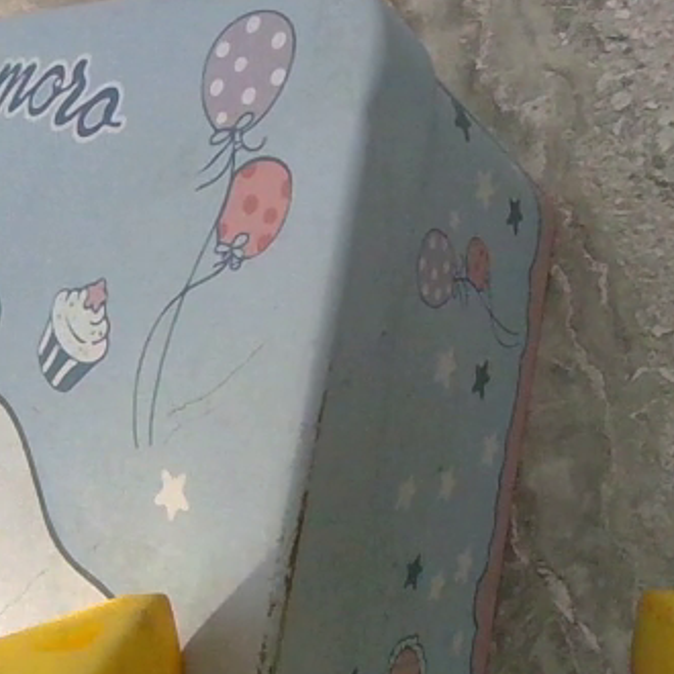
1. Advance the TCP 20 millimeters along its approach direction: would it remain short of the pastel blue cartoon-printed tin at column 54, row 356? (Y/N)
Y
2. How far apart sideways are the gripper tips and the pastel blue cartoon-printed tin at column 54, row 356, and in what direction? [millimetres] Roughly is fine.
51 millimeters to the left
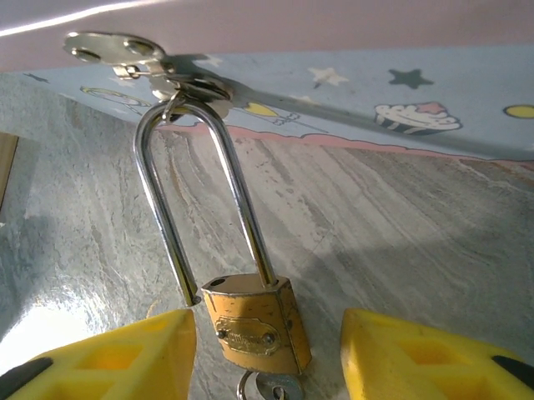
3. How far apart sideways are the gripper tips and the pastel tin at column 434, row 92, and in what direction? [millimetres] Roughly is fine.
27 millimeters to the right
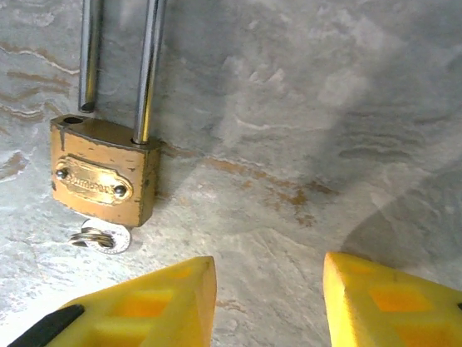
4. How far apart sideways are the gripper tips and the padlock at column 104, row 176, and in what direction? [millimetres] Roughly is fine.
46 millimeters to the left
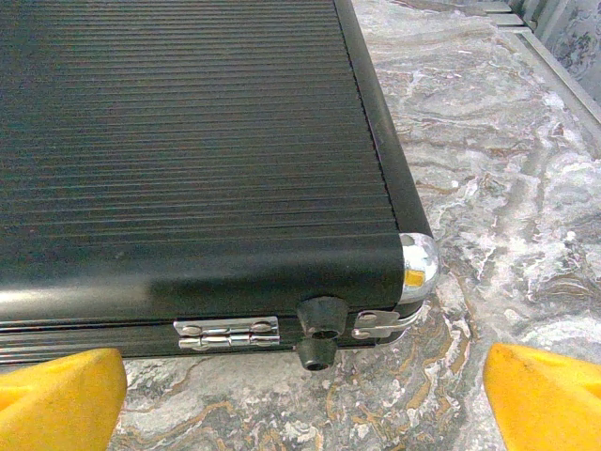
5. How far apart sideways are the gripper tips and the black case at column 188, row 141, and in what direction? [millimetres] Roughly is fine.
40 millimeters to the left
